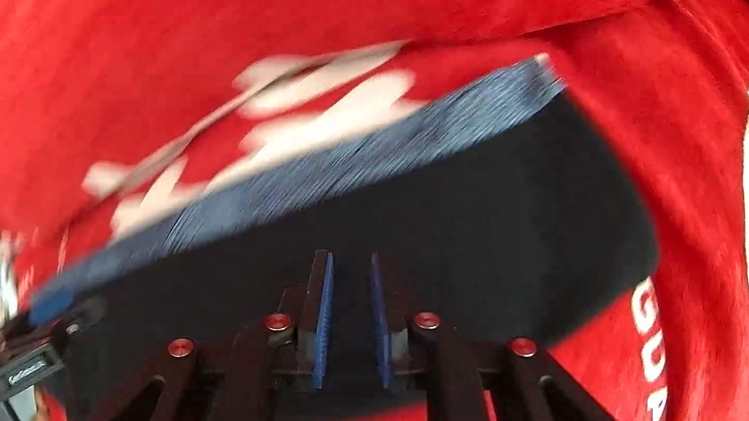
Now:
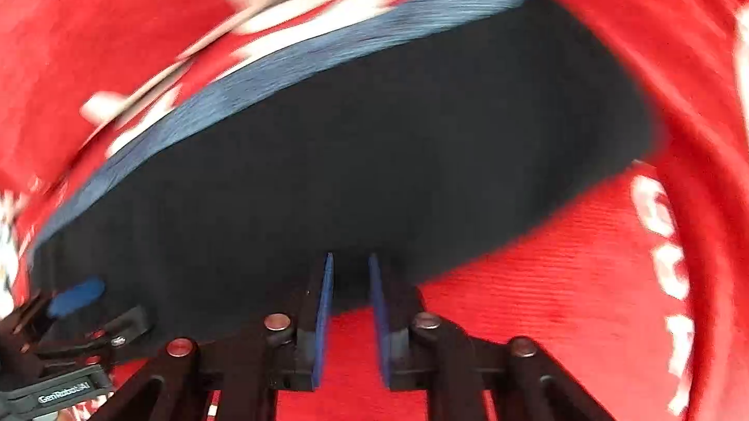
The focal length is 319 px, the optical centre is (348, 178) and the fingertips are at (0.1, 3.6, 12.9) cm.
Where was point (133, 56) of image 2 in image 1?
[134, 131]
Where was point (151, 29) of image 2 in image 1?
[152, 111]
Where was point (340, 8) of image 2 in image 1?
[356, 95]
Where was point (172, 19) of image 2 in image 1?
[174, 102]
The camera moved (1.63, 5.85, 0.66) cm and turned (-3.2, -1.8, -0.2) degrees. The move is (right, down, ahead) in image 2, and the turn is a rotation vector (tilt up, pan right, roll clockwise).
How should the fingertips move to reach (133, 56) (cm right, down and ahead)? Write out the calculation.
In image 1: (134, 131)
Lens distortion: too large to triangulate
Depth by eye ≈ 22.3 cm
Right of the camera ≈ -19.3 cm
Down from the camera ≈ -11.0 cm
From the fingertips = (right, down, depth) − fingertips = (-19.3, -11.0, 22.3) − (0.1, 3.6, 12.9) = (-19.4, -14.6, 9.4) cm
Between the fingers? no
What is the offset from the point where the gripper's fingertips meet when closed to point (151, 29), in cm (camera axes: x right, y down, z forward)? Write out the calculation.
In image 1: (152, 111)
Lens distortion: too large to triangulate
Depth by eye ≈ 20.7 cm
Right of the camera ≈ -16.5 cm
Down from the camera ≈ -12.4 cm
From the fingertips = (right, down, depth) − fingertips = (-16.5, -12.4, 20.7) − (0.1, 3.6, 12.9) = (-16.6, -16.0, 7.8) cm
Between the fingers? no
